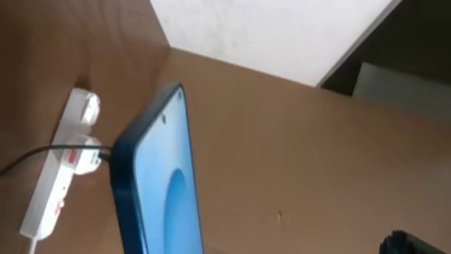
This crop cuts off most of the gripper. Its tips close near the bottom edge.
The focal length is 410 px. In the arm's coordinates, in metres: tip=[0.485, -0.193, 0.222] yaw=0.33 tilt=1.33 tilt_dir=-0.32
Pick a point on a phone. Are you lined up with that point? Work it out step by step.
Phone: pixel (150, 161)
Spot straight below the gripper: left of the picture
Gap right in the picture ≈ 0.028 m
Gap up in the picture ≈ -0.026 m
Picture right, in the arm's axes = (cos(yaw), sin(yaw)) = (cos(0.33), sin(0.33)) = (0.946, 0.324)
Picture up, in the arm's axes = (-sin(yaw), cos(yaw)) = (-0.324, 0.946)
Move = gap right × picture right + gap up × picture up = 0.028 × (0.946, 0.324) + (-0.026) × (-0.324, 0.946) = (0.035, -0.016) m
Goal = tip + move = (0.485, -0.193) + (0.035, -0.016) = (0.520, -0.209) m
Distance to move = √(0.035² + (-0.016)²) = 0.038 m
Lined up (within 0.02 m)? 0.038 ≥ 0.02, so no
